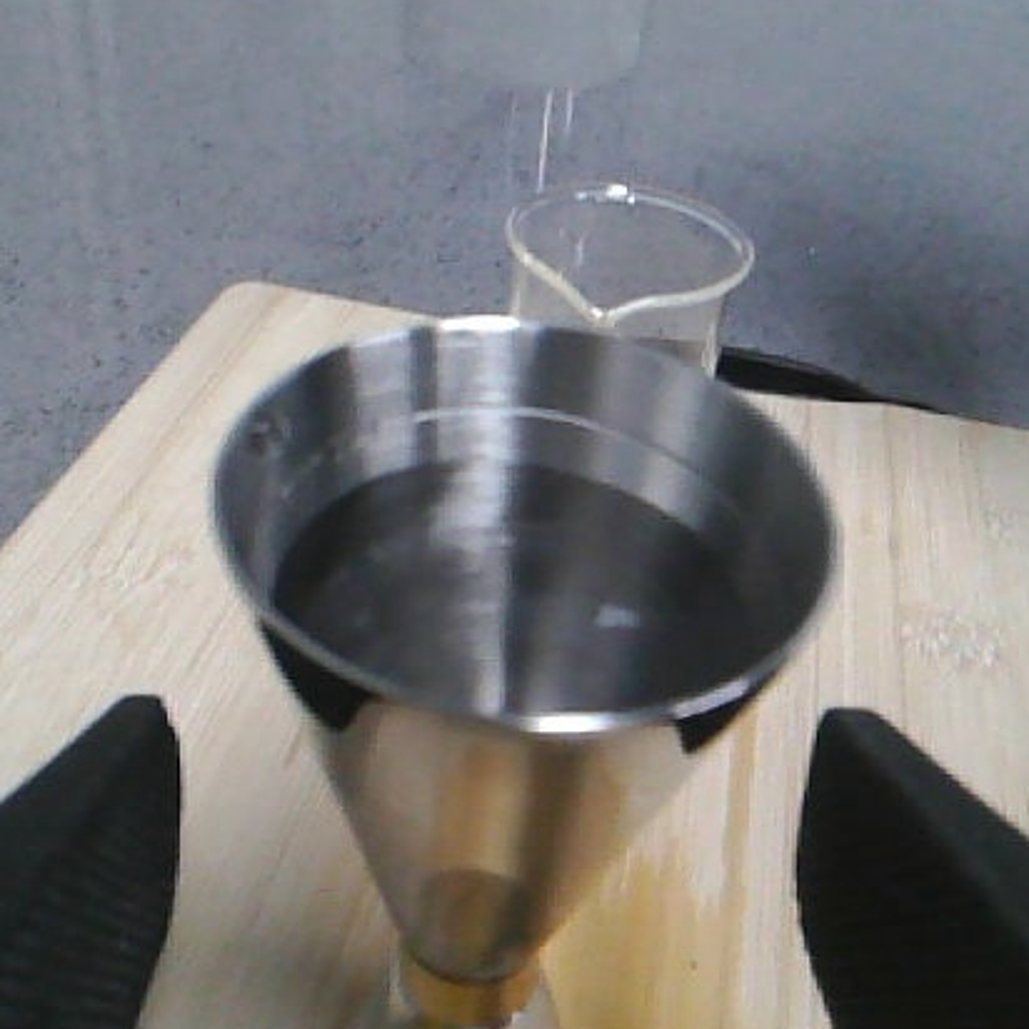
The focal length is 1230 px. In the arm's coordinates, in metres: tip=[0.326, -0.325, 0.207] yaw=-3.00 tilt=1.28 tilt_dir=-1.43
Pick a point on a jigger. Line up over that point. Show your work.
Jigger: pixel (530, 550)
Spot straight below the gripper: (496, 786)
Gap right in the image ~ 0.002 m
Gap up in the image ~ 0.008 m
Image right, in the arm's axes = (cos(yaw), sin(yaw)) = (cos(-3.00), sin(-3.00)) = (-0.990, -0.141)
Image up, in the arm's axes = (-sin(yaw), cos(yaw)) = (0.141, -0.990)
Move = gap right * image right + gap up * image up = 0.002 * (-0.990, -0.141) + 0.008 * (0.141, -0.990) = (-0.001, -0.008) m
Goal = tip + move = (0.326, -0.325) + (-0.001, -0.008) = (0.325, -0.333) m
Length of the move = sqrt((-0.001)**2 + (-0.008)**2) = 0.008 m
Lined up before the move (within 0.02 m)? 0.008 < 0.02, so yes
